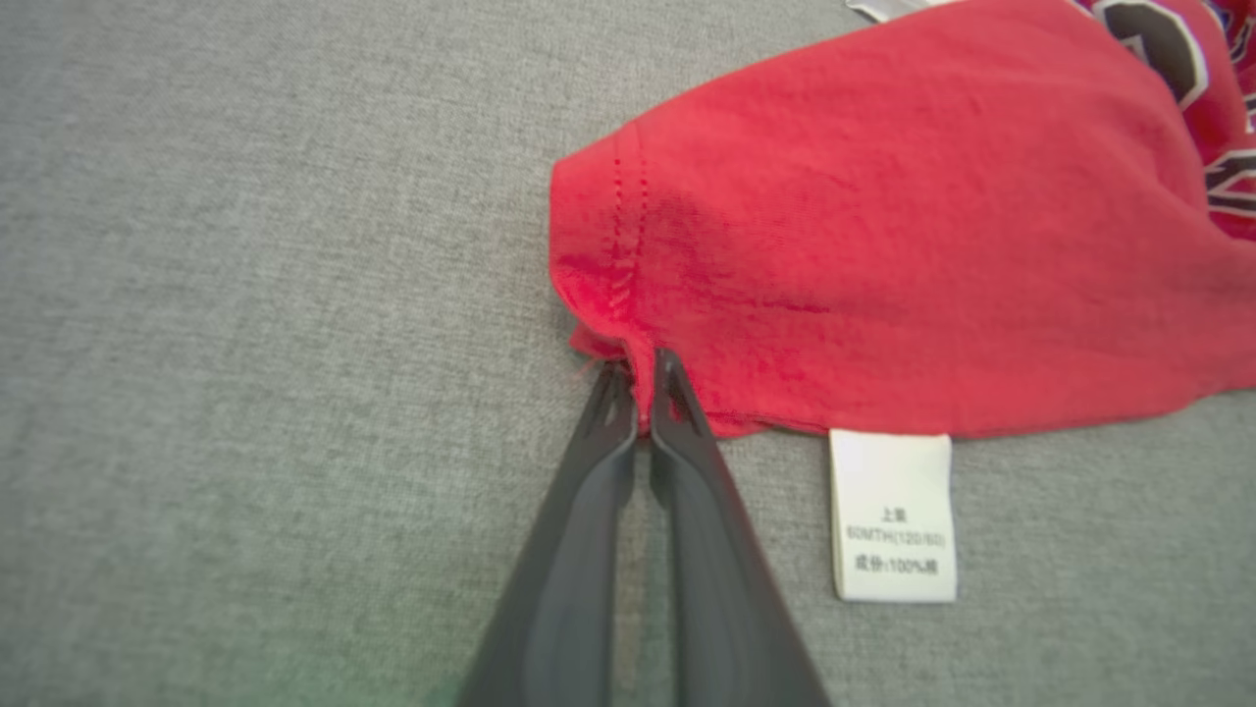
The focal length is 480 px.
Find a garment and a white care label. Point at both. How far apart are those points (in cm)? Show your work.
Garment: pixel (896, 222), depth ≈ 10.3 cm
White care label: pixel (891, 467), depth ≈ 9.8 cm
Offset in the image plane ≈ 5.3 cm
Depth offset = 10.3 - 9.8 = 0.5 cm
Straight-line distance = √(offset in the image plane² + depth offset²) = √(5.3² + 0.5²) = 5.3 cm
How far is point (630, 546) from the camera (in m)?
0.08
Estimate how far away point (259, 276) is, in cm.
8.8
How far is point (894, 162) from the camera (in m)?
0.10
